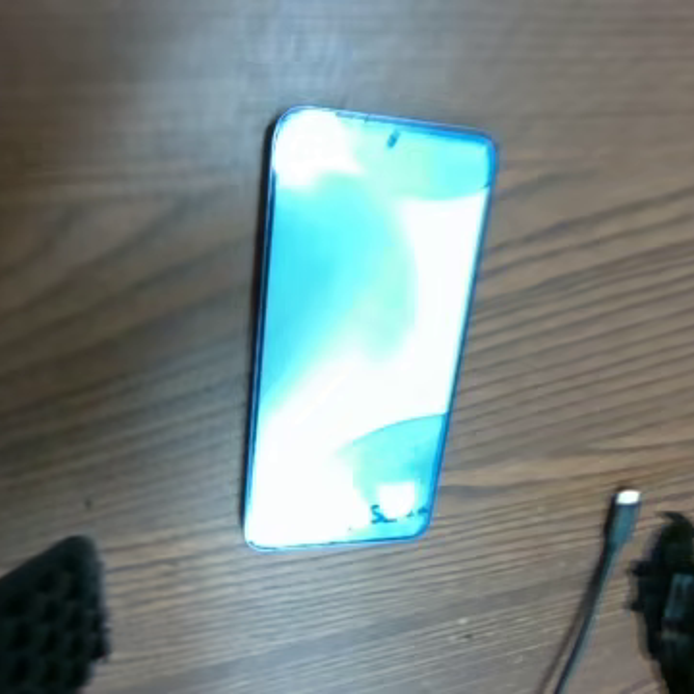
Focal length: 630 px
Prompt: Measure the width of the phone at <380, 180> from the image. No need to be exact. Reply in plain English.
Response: To grasp the phone at <380, 180>, the gripper must open about 7 centimetres.

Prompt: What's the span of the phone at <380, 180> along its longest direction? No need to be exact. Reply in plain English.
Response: The object referred to as the phone at <380, 180> is roughly 15 centimetres long.

